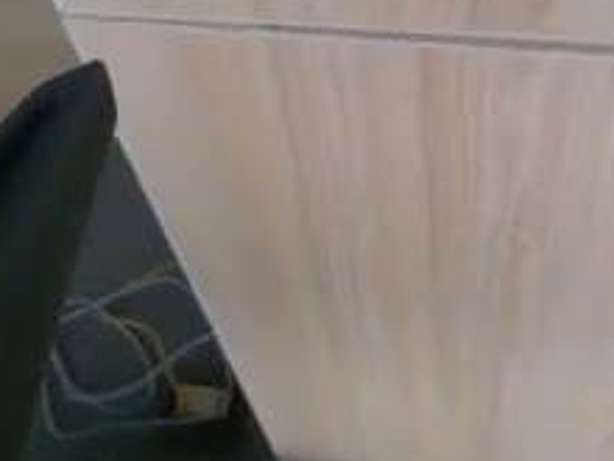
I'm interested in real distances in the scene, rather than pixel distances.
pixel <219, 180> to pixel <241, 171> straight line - 1.9 centimeters
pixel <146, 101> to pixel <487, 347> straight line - 37.8 centimeters
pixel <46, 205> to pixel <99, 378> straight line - 118.2 centimeters
